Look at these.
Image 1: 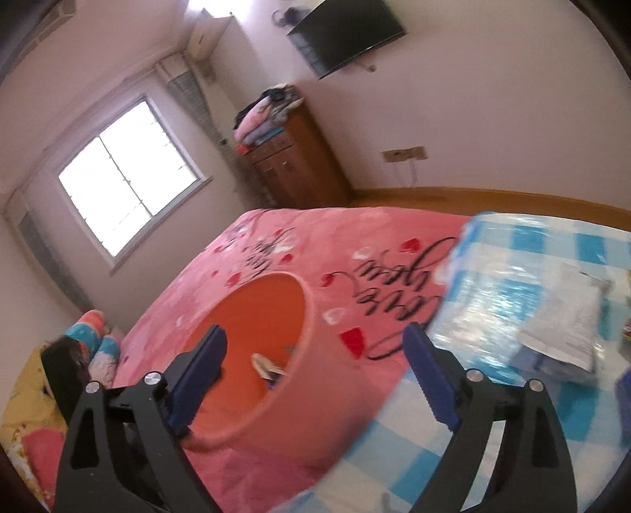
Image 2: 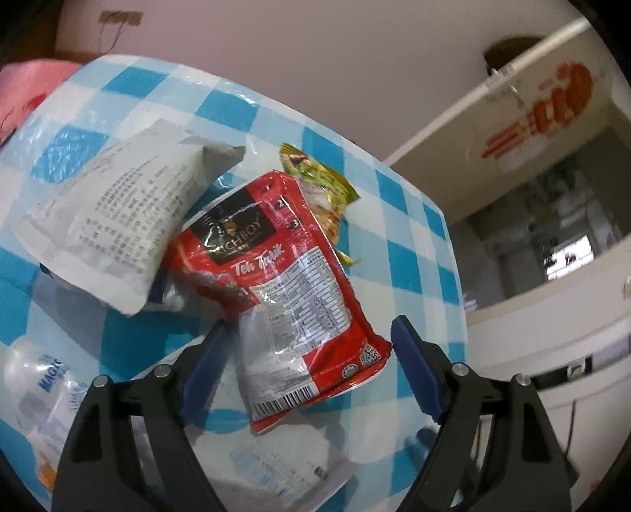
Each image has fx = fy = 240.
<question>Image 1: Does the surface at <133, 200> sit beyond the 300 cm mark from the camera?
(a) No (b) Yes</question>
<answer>(a)</answer>
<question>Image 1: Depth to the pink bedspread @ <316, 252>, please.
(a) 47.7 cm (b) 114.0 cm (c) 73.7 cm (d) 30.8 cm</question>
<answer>(c)</answer>
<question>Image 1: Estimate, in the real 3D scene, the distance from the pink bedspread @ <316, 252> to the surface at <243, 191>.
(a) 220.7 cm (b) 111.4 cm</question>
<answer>(a)</answer>
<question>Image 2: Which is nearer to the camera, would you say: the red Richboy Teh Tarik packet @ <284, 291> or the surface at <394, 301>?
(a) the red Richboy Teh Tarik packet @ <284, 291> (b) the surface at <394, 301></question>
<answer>(a)</answer>
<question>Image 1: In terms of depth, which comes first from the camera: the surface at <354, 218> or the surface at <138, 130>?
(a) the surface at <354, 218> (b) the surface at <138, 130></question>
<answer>(a)</answer>
